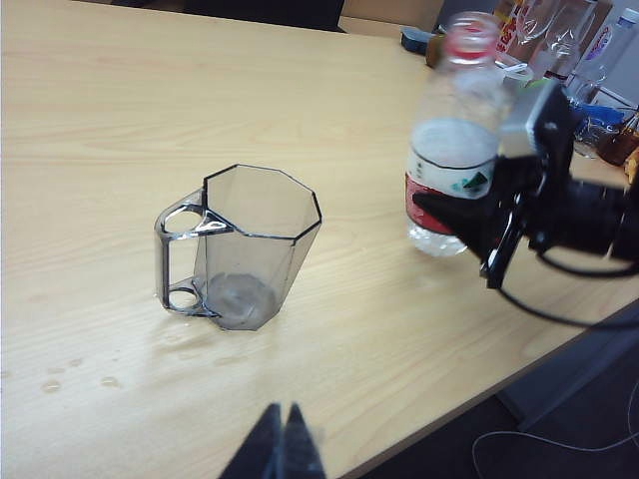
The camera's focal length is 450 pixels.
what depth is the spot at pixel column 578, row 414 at approx. 144.8 cm
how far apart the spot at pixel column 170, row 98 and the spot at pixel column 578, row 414 approx. 151.2 cm
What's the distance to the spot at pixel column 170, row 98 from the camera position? approx. 58.7 cm
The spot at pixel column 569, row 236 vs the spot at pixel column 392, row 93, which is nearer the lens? the spot at pixel column 569, row 236
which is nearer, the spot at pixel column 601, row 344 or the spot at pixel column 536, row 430 the spot at pixel column 601, row 344
